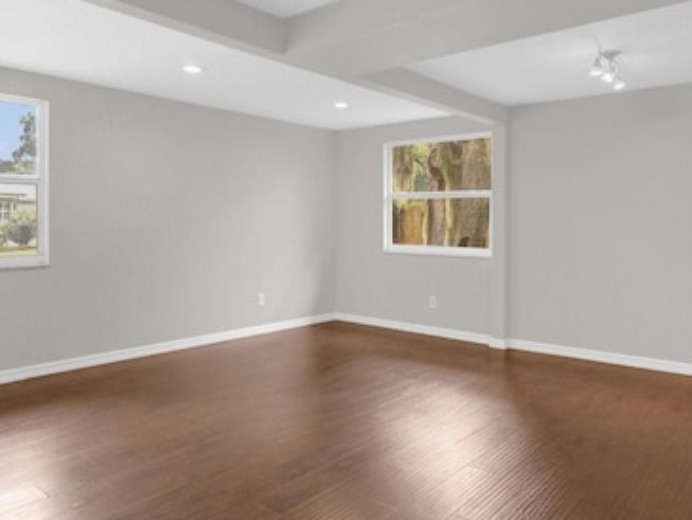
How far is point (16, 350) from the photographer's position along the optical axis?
4.44 metres

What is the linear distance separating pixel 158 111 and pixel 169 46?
5.67 feet

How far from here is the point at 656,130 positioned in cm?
480

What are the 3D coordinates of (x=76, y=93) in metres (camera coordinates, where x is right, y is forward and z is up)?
(-2.29, 4.66, 1.42)

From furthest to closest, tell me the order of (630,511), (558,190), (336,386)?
1. (558,190)
2. (336,386)
3. (630,511)

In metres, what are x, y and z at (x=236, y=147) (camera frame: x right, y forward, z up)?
(-1.20, 5.99, 1.23)

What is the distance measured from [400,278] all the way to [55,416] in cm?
406

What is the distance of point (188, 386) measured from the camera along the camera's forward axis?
4.35 metres

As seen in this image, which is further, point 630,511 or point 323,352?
point 323,352

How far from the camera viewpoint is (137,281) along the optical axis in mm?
5202

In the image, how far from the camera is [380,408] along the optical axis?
153 inches

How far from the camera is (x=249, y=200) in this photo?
20.3 ft

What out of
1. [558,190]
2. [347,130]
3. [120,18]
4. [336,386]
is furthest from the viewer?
[347,130]

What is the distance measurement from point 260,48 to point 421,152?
3.79 m

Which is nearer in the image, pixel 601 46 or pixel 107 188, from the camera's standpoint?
pixel 601 46

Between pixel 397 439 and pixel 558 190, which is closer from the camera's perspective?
pixel 397 439

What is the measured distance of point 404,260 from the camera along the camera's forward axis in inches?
262

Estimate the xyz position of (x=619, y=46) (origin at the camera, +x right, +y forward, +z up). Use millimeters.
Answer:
(1787, 3641, 1403)

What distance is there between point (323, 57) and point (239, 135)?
116 inches

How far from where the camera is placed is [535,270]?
18.3 feet

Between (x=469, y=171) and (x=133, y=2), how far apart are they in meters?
4.43

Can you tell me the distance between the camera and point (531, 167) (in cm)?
555

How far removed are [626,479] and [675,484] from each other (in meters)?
0.22
